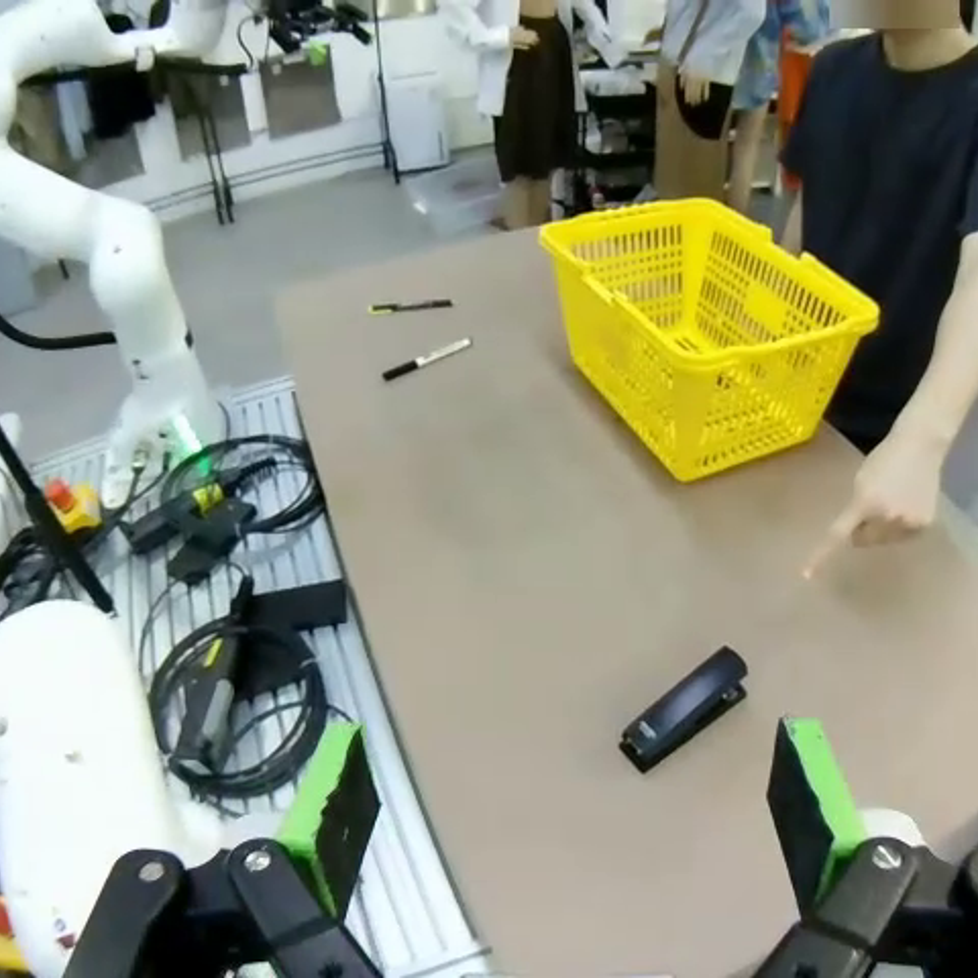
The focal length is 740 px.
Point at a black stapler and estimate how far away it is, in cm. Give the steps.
Pixel: (710, 691)
Edge pixels: (630, 757), (744, 662)
Span in pixels = sqrt((744 - 630)^2 + (757 - 662)^2) = 148 px
Actual span ≈ 11.8 cm
Depth = focal length * actual span / span in pixels = 740 * 11.8 / 148 = 59.0 cm
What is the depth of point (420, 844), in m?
0.660
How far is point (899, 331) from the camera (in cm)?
89.1
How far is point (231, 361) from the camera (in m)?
2.612
